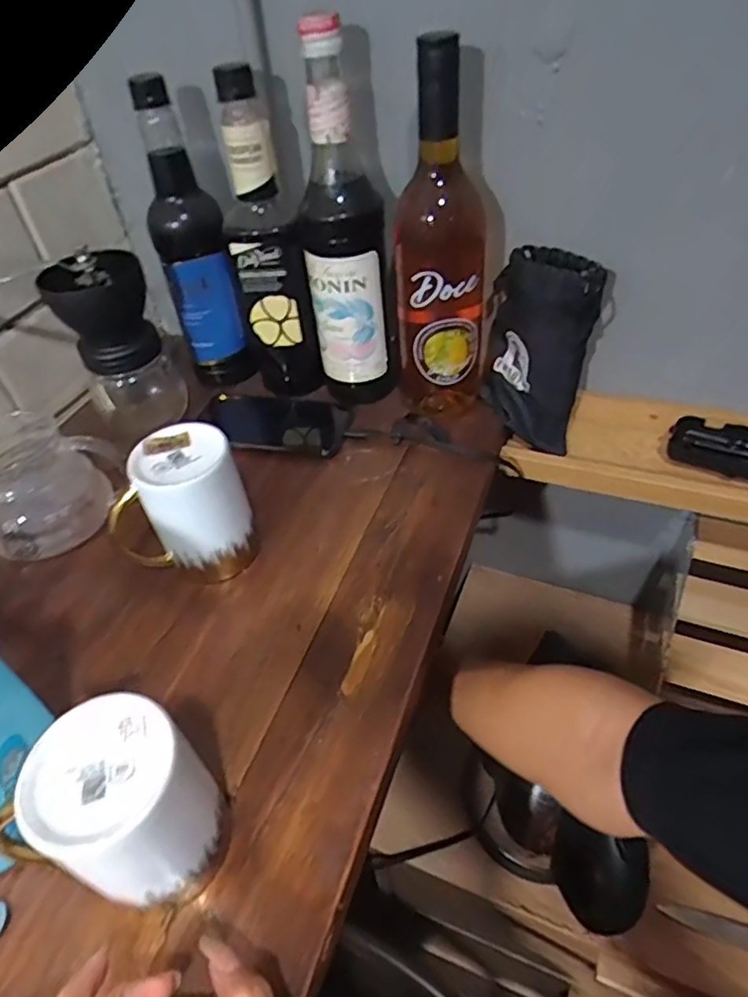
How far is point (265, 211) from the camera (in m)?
0.520
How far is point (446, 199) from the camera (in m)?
0.468
